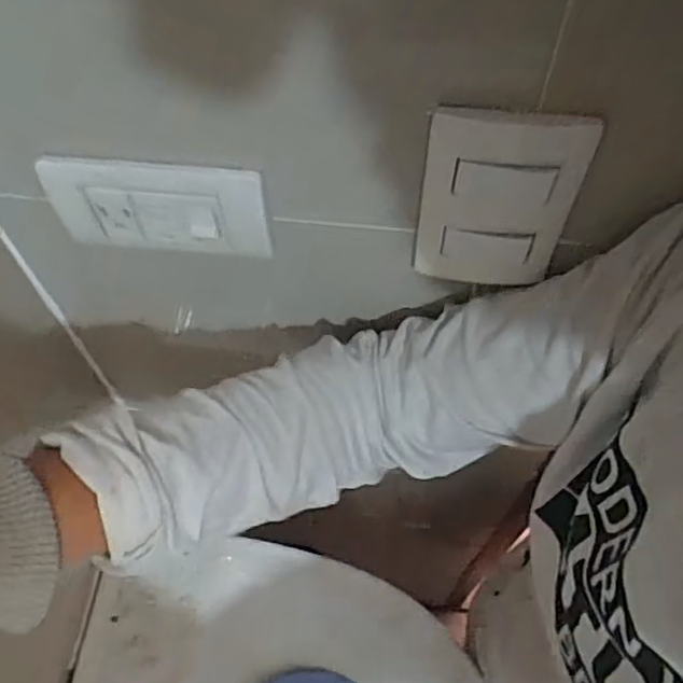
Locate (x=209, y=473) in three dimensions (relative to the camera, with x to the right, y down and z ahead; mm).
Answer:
(-62, 62, 337)

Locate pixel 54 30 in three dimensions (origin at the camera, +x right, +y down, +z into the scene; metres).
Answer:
(-0.118, -0.127, 0.293)

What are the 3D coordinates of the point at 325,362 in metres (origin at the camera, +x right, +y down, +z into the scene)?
(-0.009, 0.012, 0.403)

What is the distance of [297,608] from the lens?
60.9 cm

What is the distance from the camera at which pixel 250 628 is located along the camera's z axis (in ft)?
1.968

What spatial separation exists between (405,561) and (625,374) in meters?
1.134

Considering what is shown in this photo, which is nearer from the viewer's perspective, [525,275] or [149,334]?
[525,275]

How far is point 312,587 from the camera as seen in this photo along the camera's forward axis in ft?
2.028

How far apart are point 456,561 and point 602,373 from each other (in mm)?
1121

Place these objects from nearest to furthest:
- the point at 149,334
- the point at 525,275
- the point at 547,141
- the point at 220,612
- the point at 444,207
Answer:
the point at 547,141, the point at 444,207, the point at 525,275, the point at 149,334, the point at 220,612

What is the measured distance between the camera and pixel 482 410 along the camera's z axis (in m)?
0.368

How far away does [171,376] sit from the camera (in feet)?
1.950

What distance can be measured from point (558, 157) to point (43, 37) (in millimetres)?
219

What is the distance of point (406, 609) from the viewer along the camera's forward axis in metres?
0.613

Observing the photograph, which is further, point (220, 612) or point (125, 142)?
point (220, 612)

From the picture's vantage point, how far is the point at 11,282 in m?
0.504

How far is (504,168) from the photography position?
1.002 ft

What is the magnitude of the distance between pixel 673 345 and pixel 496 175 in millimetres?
102

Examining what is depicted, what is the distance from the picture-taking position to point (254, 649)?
0.600 m

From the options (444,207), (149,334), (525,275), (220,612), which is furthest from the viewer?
(220,612)

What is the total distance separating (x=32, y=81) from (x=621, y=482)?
310 mm

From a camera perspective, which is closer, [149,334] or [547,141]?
[547,141]

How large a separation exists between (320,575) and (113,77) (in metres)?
0.455
